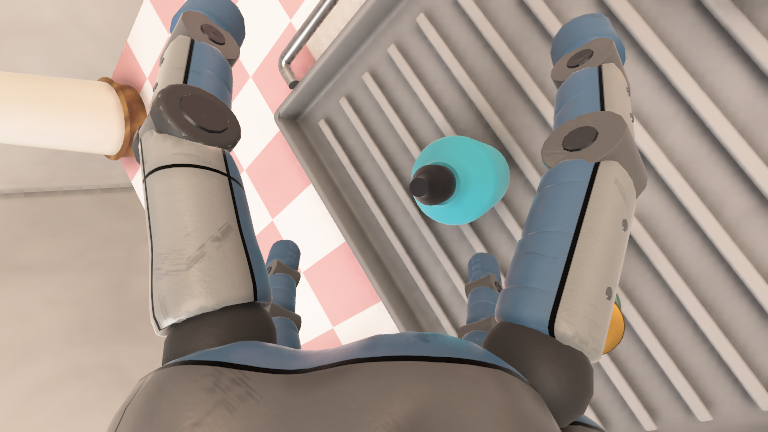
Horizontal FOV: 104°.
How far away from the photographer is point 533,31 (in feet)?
0.990

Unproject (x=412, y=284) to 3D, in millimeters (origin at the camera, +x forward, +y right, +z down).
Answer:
(405, 38, 91)

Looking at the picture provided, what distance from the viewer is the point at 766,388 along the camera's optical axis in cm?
26.2

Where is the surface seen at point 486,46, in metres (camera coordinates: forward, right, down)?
(0.323, 0.109, -0.180)

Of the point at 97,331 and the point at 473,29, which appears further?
the point at 97,331

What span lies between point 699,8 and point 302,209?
477 mm

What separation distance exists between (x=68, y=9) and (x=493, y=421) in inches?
58.27

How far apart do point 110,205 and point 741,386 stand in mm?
2291

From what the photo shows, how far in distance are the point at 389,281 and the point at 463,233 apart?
0.118m

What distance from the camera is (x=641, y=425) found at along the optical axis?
1.013 feet

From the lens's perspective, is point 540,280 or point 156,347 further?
point 156,347

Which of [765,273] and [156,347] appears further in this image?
[156,347]

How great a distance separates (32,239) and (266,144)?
1641mm

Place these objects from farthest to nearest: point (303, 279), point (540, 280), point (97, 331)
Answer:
1. point (97, 331)
2. point (303, 279)
3. point (540, 280)

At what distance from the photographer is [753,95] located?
0.241 meters

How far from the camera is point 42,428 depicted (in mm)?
1108

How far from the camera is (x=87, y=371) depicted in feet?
4.154

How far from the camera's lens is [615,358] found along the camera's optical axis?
0.311 m

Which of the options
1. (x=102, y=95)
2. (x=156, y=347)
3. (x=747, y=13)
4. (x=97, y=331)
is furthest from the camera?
(x=156, y=347)

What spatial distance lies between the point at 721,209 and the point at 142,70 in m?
0.910

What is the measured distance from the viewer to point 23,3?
0.865 m

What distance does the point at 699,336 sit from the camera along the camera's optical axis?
278 mm

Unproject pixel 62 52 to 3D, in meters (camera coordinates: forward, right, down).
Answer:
(1.019, -1.078, -0.548)
